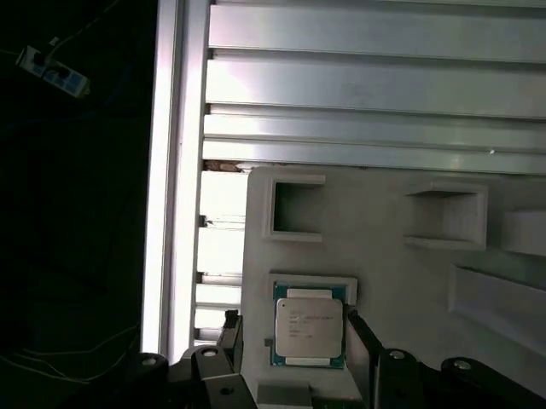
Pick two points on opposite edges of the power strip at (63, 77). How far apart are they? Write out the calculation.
Physical size: about 24.7 cm
Edges: (21, 54), (89, 91)
Size in pixels = sqrt((89 - 21)^2 + (91 - 54)^2) = 77 px
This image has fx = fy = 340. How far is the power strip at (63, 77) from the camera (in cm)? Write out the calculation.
Distance from the camera = focal length * physical size / size in pixels = 340 * 24.7 / 77 = 109.1 cm
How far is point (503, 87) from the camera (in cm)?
23.5
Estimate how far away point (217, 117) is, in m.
0.240
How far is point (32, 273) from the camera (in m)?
1.062
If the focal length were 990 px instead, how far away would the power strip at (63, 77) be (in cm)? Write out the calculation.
Distance from the camera = focal length * physical size / size in pixels = 990 * 24.7 / 77 = 317.6 cm
